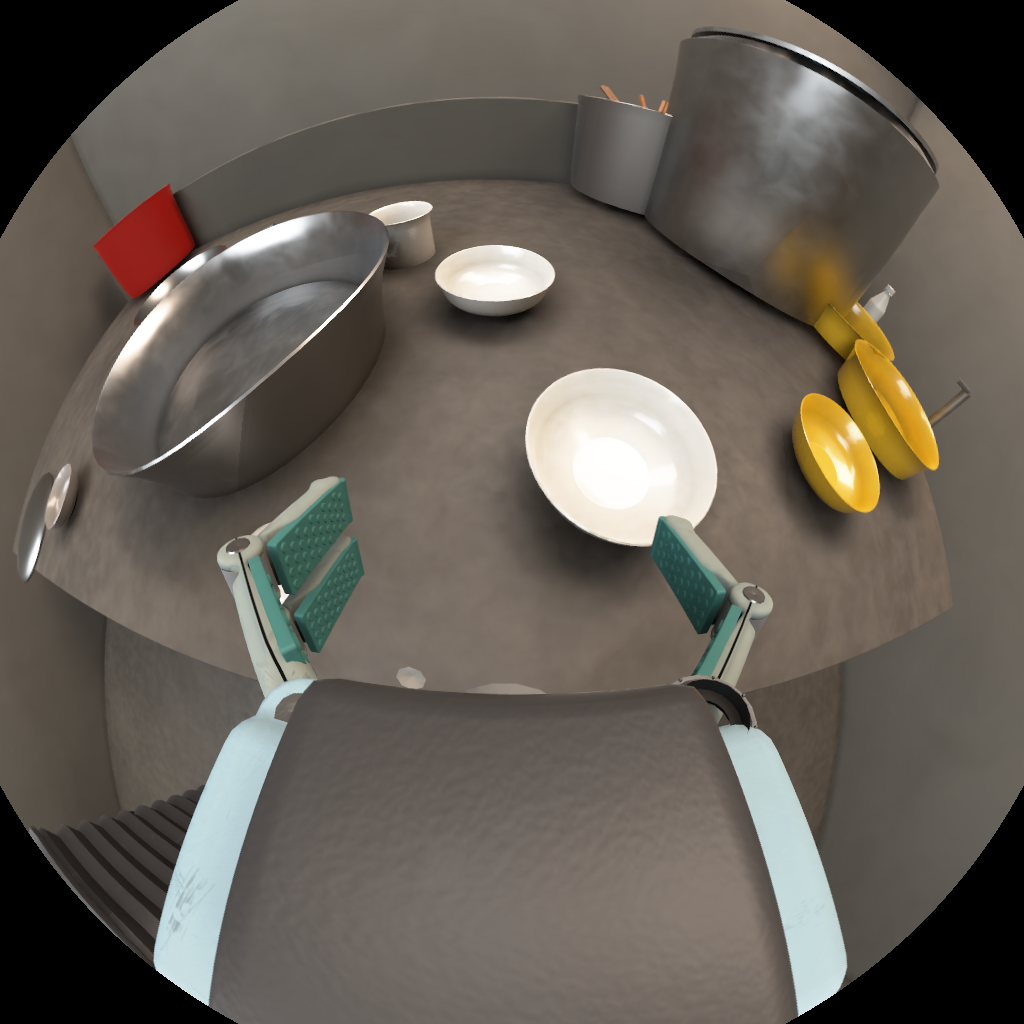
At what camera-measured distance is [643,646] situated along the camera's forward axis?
0.282m

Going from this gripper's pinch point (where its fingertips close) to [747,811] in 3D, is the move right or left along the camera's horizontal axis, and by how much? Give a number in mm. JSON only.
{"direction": "right", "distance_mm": 17}

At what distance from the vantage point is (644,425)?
0.344 m

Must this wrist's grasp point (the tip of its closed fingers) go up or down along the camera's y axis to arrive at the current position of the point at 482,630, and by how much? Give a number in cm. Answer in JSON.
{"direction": "down", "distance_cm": 9.2}

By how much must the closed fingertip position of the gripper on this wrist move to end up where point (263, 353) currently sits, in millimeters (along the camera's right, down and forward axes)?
(-366, -243, 257)

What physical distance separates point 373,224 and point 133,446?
1.465 feet

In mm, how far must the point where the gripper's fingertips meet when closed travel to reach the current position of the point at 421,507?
206

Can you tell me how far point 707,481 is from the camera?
0.287 meters

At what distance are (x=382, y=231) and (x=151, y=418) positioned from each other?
452 mm

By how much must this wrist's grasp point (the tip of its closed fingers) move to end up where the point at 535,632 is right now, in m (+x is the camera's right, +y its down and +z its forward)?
(0.023, 0.095, 0.153)

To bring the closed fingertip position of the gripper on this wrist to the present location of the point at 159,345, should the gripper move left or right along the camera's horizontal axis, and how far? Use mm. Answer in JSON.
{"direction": "left", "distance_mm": 585}

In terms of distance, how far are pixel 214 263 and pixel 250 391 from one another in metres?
0.470

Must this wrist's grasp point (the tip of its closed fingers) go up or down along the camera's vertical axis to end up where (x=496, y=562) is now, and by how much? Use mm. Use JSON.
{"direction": "down", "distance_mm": 37}

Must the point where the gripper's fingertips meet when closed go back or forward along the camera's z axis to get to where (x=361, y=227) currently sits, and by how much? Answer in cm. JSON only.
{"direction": "forward", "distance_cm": 21.4}

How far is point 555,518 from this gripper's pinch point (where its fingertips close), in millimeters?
195

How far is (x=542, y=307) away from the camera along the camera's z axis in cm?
43.3

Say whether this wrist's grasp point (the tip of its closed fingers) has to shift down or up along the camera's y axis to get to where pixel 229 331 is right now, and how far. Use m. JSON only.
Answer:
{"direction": "up", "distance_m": 0.327}

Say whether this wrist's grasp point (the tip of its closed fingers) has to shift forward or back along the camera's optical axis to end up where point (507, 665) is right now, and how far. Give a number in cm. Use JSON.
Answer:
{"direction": "forward", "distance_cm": 14.2}

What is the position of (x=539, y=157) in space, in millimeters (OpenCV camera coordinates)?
(76, -975, 606)

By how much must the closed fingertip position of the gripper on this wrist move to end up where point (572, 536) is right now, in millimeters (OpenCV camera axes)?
(58, 14, 184)
